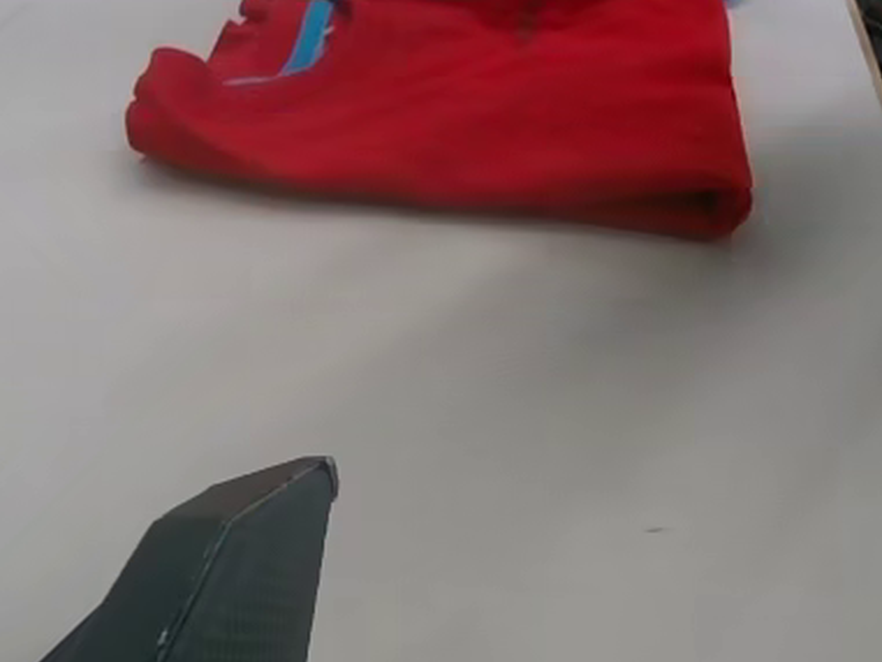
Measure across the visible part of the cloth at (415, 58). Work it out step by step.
Physical size ≈ 19.1 cm
Edges: (220, 36), (735, 95)
Size in the image = √((735 − 220)² + (95 − 36)²) = 518 px
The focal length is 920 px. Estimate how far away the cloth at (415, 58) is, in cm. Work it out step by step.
Depth = focal length × physical size / size in the image = 920 × 19.1 / 518 = 33.9 cm
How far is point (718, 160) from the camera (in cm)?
29.8
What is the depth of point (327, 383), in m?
0.221
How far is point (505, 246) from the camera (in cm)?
27.4
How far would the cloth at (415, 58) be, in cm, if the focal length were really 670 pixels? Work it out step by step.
Depth = focal length × physical size / size in the image = 670 × 19.1 / 518 = 24.7 cm
